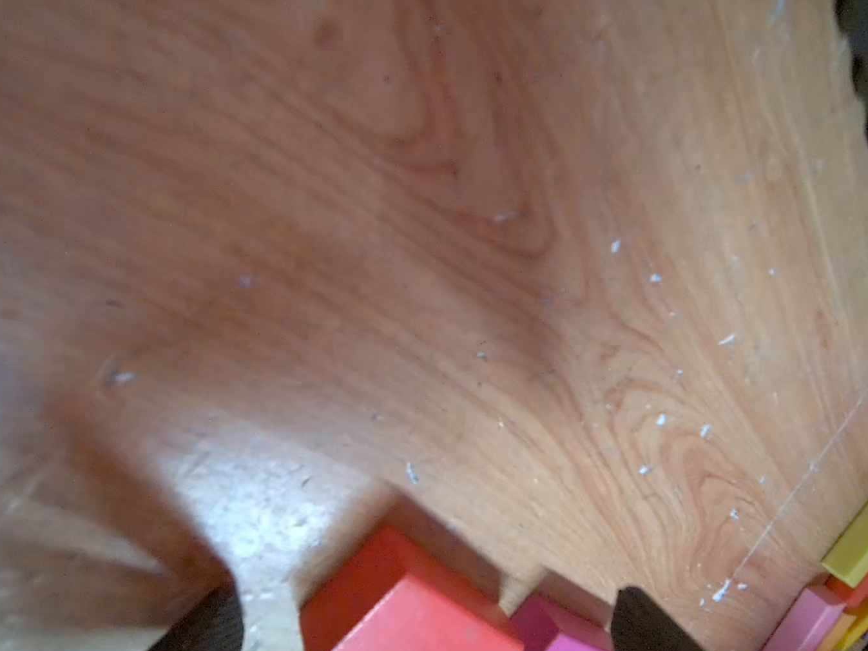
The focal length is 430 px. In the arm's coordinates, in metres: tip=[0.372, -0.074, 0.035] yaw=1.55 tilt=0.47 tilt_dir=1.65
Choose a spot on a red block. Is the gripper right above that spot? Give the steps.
Red block: at (408, 637)
Spot straight below the gripper: (413, 592)
Offset right in the picture ≈ -0.001 m
Offset up in the picture ≈ -0.013 m
Picture right, in the arm's axes = (cos(yaw), sin(yaw)) = (cos(1.55), sin(1.55)) = (0.021, 1.000)
Picture up, in the arm's axes = (-sin(yaw), cos(yaw)) = (-1.000, 0.021)
Move = offset right · picture right + offset up · picture up = -0.001 · (0.021, 1.000) + (-0.013) · (-1.000, 0.021) = (0.013, -0.001) m
Target = tip + move = (0.372, -0.074) + (0.013, -0.001) = (0.385, -0.075) m
Distance to move = √(0.013² + (-0.001)²) = 0.013 m
Lined up (within 0.02 m)? 0.013 < 0.02, so yes
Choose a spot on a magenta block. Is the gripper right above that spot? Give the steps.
Magenta block: at (812, 615)
Spot straight below the gripper: (413, 592)
Offset right in the picture ≈ 0.270 m
Offset up in the picture ≈ -0.162 m
Picture right, in the arm's axes = (cos(yaw), sin(yaw)) = (cos(1.55), sin(1.55)) = (0.021, 1.000)
Picture up, in the arm's axes = (-sin(yaw), cos(yaw)) = (-1.000, 0.021)
Move = offset right · picture right + offset up · picture up = 0.270 · (0.021, 1.000) + (-0.162) · (-1.000, 0.021) = (0.168, 0.267) m
Target = tip + move = (0.372, -0.074) + (0.168, 0.267) = (0.540, 0.193) m
Distance to move = √(0.168² + 0.267²) = 0.315 m
Lined up (within 0.02 m)? 0.315 ≥ 0.02, so no
